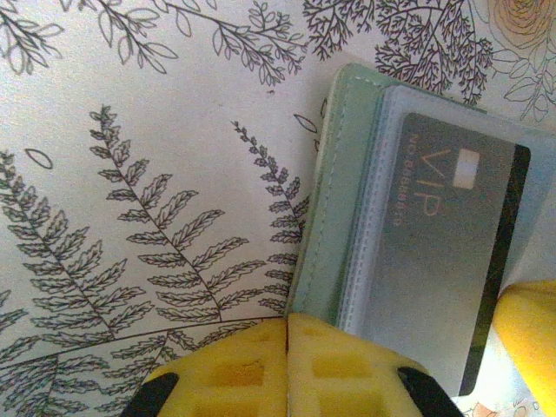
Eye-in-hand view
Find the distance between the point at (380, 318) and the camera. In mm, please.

97mm.

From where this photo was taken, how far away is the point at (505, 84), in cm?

11.7cm.

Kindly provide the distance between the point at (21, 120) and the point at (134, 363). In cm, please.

5.8cm.

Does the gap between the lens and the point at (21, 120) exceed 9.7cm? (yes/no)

No.

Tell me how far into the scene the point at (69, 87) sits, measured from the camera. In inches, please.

2.6in.

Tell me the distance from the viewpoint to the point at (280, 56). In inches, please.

3.3in.

